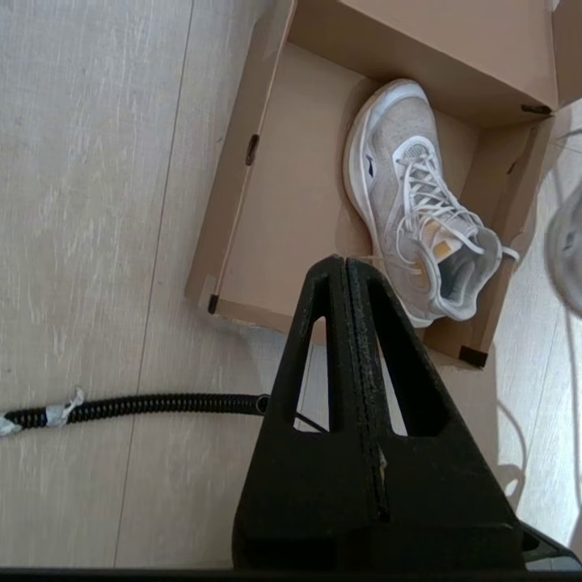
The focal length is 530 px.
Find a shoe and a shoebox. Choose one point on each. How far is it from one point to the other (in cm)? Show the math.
Shoe: pixel (436, 247), depth ≈ 56.0 cm
Shoebox: pixel (494, 55), depth ≈ 56.5 cm
Difference in the image plane ≈ 21.8 cm
Depth difference = 56.5 − 56.0 = 0.5 cm
Total distance = √(difference in the image plane² + depth difference²) = √(21.8² + 0.5²) = 21.8 cm
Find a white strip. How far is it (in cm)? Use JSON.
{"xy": [59, 411], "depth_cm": 54.1}
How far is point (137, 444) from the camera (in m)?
0.60
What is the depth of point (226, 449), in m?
0.64
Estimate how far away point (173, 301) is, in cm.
59.0
